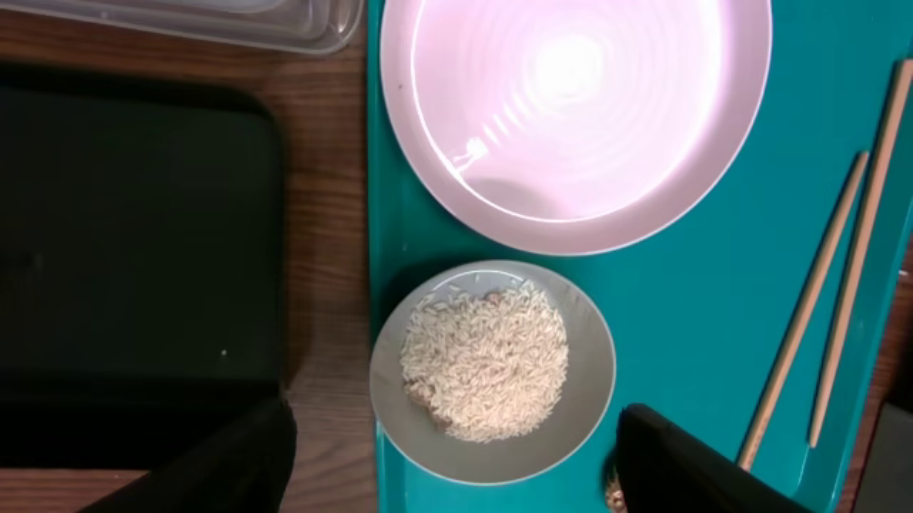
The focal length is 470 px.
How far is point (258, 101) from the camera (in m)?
0.23
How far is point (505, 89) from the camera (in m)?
0.23
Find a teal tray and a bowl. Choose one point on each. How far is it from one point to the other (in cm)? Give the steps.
Teal tray: pixel (695, 291), depth: about 27.4 cm
Bowl: pixel (502, 462), depth: about 24.6 cm
Difference in the image plane: about 14.7 cm
Depth difference = 27.4 - 24.6 = 2.8 cm
Straight-line distance = sqrt(difference in the image plane^2 + depth difference^2) = sqrt(14.7^2 + 2.8^2) = 15.0 cm
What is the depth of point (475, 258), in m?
0.26
